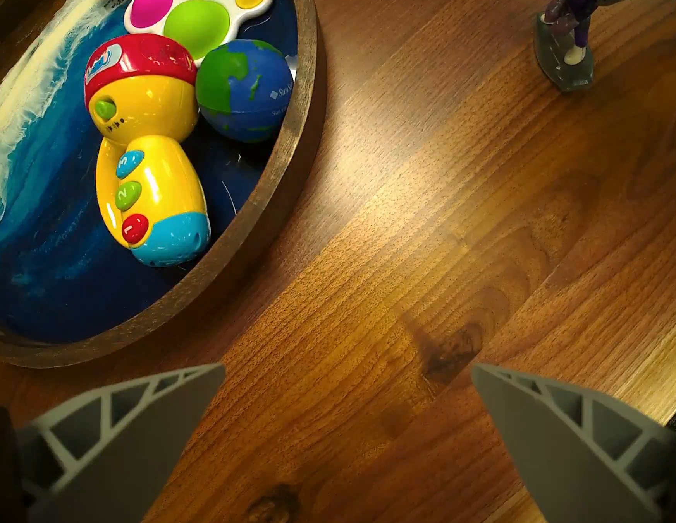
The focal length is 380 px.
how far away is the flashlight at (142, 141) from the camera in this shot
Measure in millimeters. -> 227 mm
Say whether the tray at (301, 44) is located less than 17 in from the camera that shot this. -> yes
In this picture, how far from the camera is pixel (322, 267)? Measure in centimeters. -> 26.6 cm
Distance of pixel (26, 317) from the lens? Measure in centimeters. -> 28.1 cm
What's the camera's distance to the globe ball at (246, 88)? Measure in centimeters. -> 21.5 cm
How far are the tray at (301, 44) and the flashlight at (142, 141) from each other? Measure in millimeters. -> 120 mm
